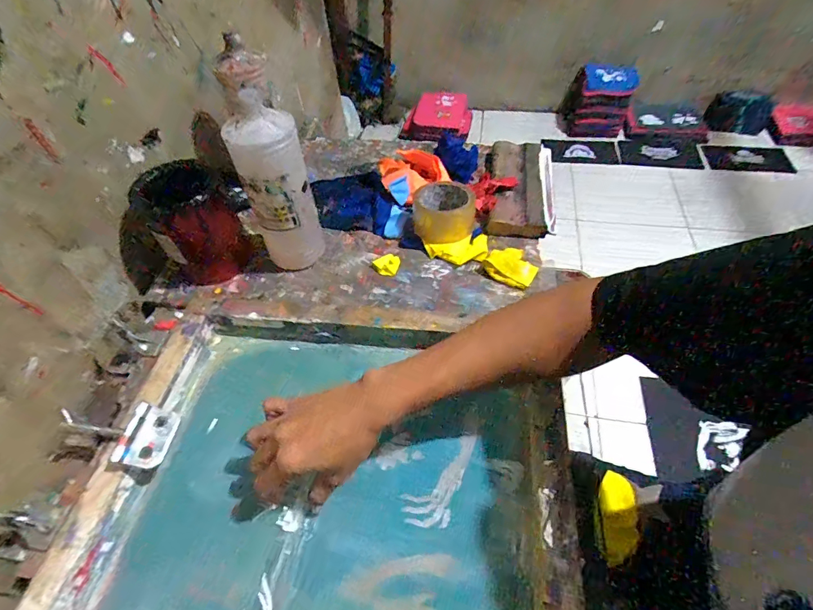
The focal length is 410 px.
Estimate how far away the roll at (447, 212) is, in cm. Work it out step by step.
Edge pixels: (412, 212), (475, 212)
Actual span ≈ 9.6 cm
Apparent span = 475 - 412 = 63 px
Depth = focal length · actual span / apparent span = 410 · 9.6 / 63 = 62.5 cm
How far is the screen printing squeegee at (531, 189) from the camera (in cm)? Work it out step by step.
Edge pixels: (524, 143), (524, 238)
Actual span ≈ 16.0 cm
Apparent span = 238 - 143 = 95 px
Depth = focal length · actual span / apparent span = 410 · 16.0 / 95 = 69.1 cm
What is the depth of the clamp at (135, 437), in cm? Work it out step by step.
Edge pixels: (61, 412), (172, 441)
Actual span ≈ 12.0 cm
Apparent span = √((172 - 61)² + (441 - 412)²) = 115 px
Depth = focal length · actual span / apparent span = 410 · 12.0 / 115 = 42.8 cm
